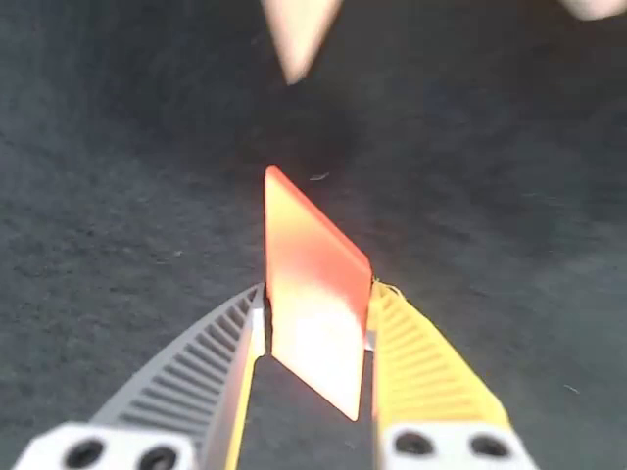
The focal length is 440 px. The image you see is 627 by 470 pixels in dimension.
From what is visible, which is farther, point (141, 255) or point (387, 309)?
point (141, 255)

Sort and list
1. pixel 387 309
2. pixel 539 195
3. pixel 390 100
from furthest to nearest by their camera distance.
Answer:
pixel 539 195 → pixel 390 100 → pixel 387 309

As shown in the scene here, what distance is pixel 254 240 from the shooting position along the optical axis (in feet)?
0.510

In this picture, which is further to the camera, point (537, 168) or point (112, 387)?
point (112, 387)

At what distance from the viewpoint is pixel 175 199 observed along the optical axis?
145mm

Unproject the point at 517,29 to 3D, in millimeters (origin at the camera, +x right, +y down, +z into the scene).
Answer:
(64, -59, 133)

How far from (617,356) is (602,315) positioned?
2.9cm

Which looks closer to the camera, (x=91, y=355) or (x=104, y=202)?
(x=104, y=202)

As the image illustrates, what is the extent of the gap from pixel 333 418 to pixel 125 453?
0.147m

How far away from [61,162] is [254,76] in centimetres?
6.4

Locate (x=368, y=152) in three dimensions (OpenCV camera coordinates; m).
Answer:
(0.021, -0.025, 0.145)

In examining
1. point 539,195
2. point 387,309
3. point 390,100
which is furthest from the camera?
point 539,195

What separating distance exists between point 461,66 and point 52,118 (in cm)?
12.2

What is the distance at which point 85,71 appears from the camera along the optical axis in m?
0.125

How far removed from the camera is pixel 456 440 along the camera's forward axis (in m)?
0.073

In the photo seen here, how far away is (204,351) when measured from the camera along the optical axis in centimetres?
9.8

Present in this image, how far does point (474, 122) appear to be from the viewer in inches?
5.68

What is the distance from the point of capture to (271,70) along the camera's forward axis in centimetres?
13.0

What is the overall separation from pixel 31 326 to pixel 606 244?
218 mm

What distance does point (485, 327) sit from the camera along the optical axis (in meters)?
0.185

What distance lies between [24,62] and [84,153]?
28 millimetres

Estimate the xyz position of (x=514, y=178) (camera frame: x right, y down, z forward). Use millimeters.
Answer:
(74, -18, 156)

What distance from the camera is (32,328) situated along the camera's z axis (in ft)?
0.532
